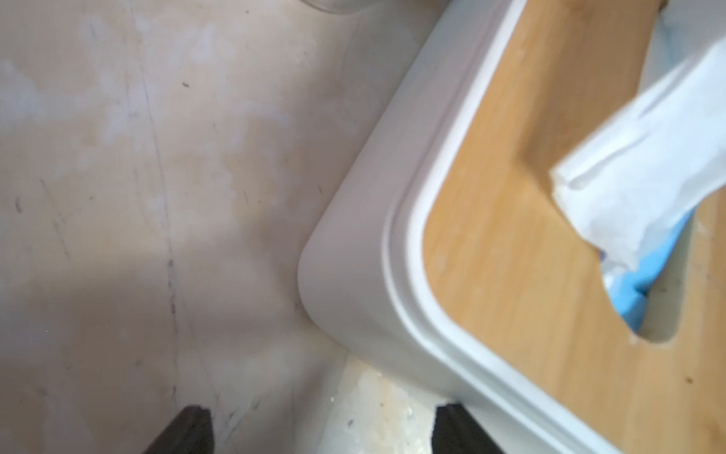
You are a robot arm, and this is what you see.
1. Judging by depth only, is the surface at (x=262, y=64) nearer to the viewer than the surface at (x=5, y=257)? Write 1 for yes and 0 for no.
0
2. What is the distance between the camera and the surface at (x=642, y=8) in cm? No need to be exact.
13 centimeters
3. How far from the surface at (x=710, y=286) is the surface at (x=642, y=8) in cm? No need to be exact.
8 centimeters
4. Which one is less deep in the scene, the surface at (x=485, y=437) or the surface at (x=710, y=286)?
The surface at (x=485, y=437)
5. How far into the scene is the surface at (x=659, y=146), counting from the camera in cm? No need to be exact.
9 centimeters
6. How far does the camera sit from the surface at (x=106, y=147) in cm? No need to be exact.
10 centimeters
